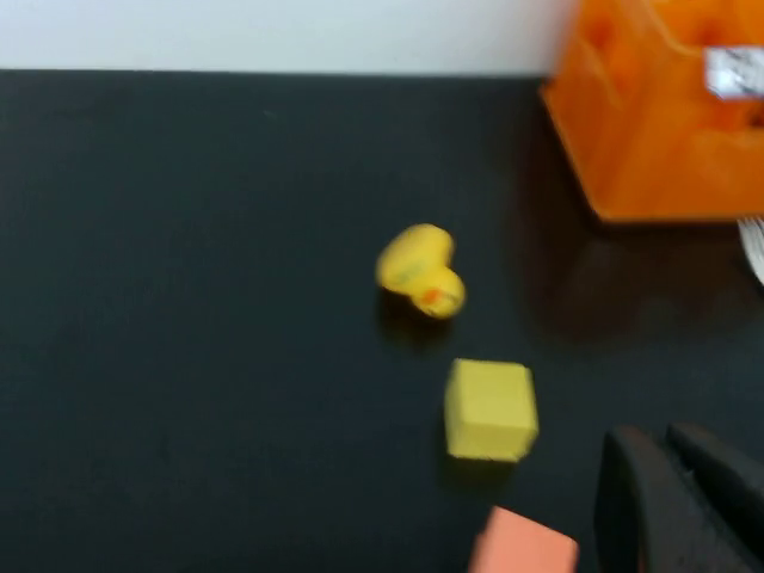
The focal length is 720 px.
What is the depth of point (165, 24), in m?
0.537
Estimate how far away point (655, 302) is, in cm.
47.0
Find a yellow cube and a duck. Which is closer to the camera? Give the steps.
Yellow cube: pixel (490, 411), depth ≈ 36.2 cm
Duck: pixel (419, 272), depth ≈ 41.7 cm
Compare the depths: 36.2 < 41.7
Answer: yellow cube
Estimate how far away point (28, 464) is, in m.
0.358
